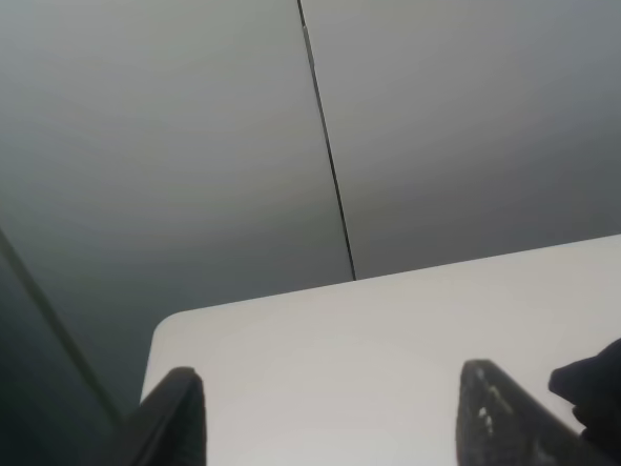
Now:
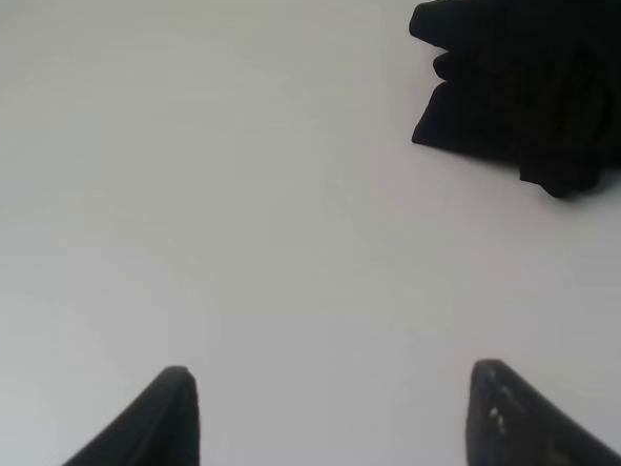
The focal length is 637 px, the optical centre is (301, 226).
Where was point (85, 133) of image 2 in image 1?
out of view
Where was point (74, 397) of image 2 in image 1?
out of view
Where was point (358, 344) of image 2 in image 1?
out of view
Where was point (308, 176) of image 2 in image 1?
out of view
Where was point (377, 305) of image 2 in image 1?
out of view
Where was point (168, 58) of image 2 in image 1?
[341, 420]
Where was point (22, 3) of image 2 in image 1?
[226, 378]
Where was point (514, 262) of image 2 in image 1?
out of view
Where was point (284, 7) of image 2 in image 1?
[427, 368]
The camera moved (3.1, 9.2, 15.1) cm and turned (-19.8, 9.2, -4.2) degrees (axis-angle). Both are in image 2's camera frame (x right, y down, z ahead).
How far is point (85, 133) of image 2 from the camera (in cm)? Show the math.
Match in image 1: out of view, so can't triangulate
Depth by eye ≈ 44.6 cm
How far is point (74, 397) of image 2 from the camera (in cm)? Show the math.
Match in image 1: out of view, so can't triangulate
Depth by eye ≈ 35.3 cm
